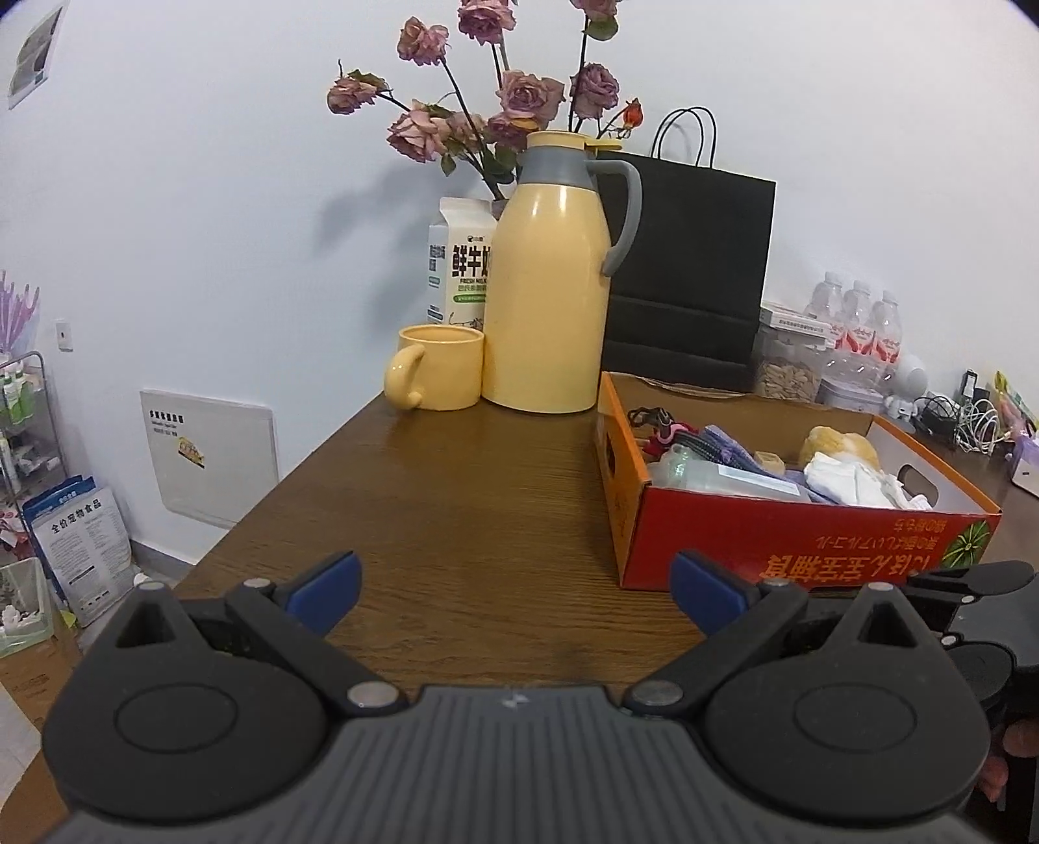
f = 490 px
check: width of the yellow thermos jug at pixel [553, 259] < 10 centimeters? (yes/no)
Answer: no
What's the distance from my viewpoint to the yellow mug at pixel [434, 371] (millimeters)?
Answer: 497 millimeters
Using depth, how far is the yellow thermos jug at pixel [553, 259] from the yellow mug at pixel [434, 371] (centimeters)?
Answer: 16.8 centimeters
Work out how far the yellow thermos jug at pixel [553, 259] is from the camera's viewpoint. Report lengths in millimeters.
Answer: 471 millimeters
